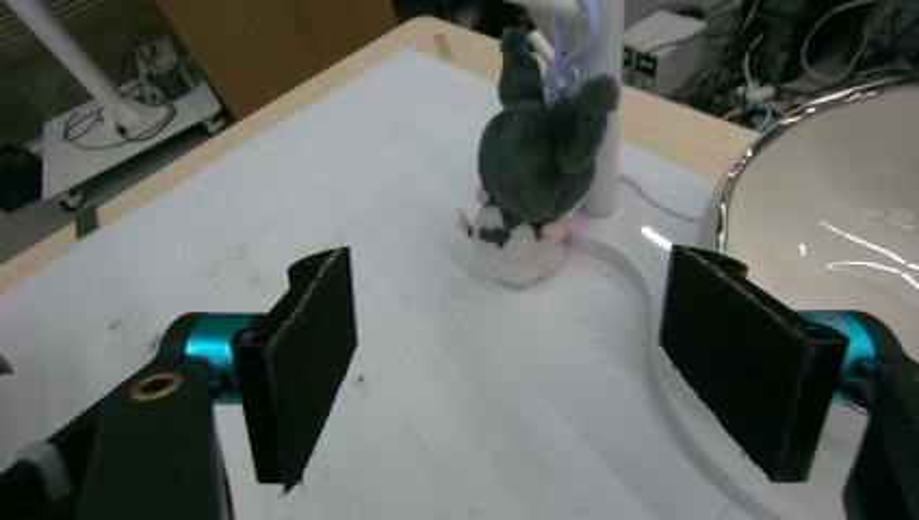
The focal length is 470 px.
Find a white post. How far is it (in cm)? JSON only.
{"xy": [72, 53], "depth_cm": 165.4}
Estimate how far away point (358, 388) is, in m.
0.26
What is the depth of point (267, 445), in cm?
7.0
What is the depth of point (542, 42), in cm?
24.3
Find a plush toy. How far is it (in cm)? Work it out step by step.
Location: (540, 135)
Edge pixels: (480, 147), (591, 174)
Apparent span = sqrt((591 - 480)^2 + (174 - 147)^2) = 114 px
True span ≈ 5.6 cm
Depth = focal length * true span / apparent span = 470 * 5.6 / 114 = 23.1 cm
